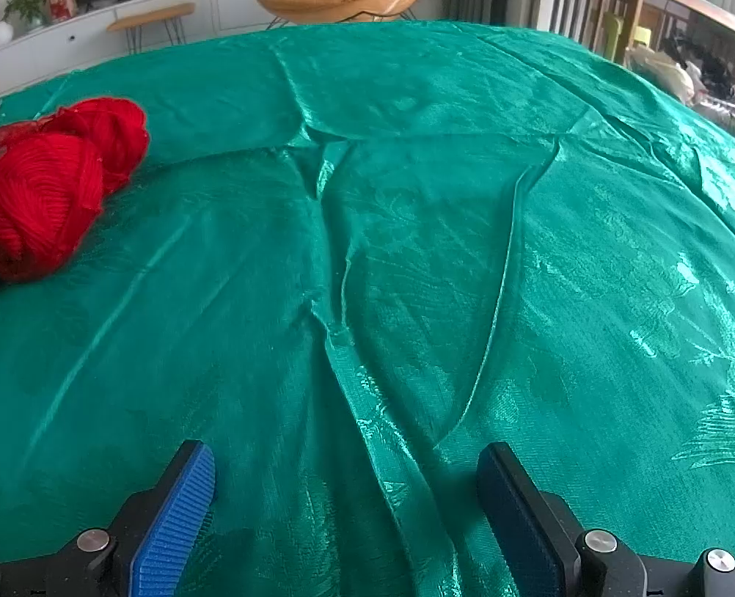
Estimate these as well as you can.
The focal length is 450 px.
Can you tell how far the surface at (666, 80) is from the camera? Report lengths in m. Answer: 0.593 m
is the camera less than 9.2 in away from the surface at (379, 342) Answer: Yes
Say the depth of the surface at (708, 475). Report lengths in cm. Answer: 11.1 cm
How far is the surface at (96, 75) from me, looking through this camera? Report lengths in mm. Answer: 396 mm
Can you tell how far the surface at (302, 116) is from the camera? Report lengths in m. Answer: 0.280 m
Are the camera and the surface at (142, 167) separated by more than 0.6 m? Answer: No
